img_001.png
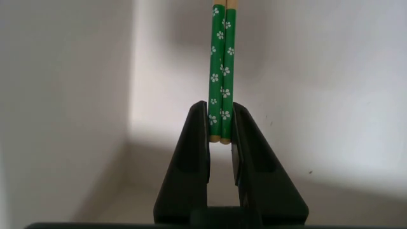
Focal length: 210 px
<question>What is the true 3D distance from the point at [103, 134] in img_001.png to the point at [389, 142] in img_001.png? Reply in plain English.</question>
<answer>Around 0.274m, point to point.</answer>
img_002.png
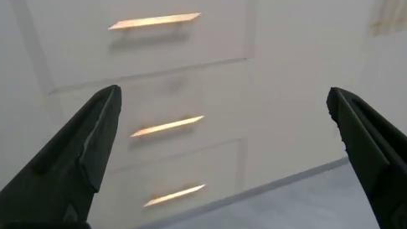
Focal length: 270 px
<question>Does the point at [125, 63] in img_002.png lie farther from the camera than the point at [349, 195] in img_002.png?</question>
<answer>No</answer>
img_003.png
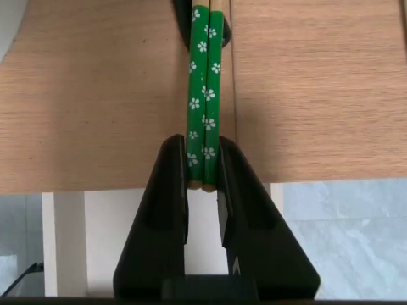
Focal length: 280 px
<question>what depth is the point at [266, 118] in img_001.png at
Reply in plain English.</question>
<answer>Roughly 0.208m.</answer>
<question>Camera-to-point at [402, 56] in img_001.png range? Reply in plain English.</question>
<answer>Roughly 0.178m from the viewpoint.</answer>
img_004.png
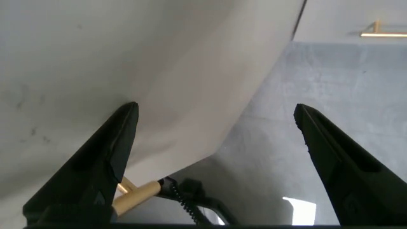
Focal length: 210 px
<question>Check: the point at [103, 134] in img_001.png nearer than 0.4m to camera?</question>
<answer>Yes</answer>
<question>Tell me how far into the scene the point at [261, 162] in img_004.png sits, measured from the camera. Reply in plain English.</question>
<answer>Roughly 0.676m.</answer>
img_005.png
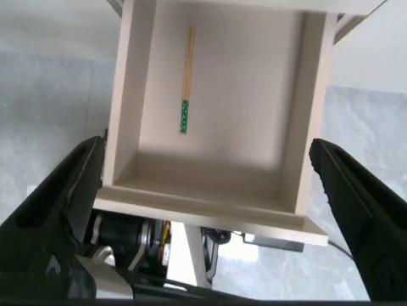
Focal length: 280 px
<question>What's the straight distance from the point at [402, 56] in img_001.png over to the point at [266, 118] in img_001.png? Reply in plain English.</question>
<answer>Around 0.125m.</answer>
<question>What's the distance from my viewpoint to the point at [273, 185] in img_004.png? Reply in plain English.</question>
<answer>0.660m.</answer>
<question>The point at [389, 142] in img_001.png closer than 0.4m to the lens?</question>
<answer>Yes</answer>
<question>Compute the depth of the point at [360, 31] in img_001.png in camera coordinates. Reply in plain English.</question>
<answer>Roughly 0.180m.</answer>
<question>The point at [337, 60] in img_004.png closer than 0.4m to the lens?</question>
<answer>No</answer>
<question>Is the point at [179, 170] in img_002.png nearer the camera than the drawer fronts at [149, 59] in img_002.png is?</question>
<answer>No</answer>
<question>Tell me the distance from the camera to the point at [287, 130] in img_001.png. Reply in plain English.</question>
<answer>0.208m from the camera.</answer>
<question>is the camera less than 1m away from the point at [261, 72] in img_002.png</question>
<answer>Yes</answer>
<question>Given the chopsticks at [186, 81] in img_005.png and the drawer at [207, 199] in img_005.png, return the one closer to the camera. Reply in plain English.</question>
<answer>The drawer.</answer>
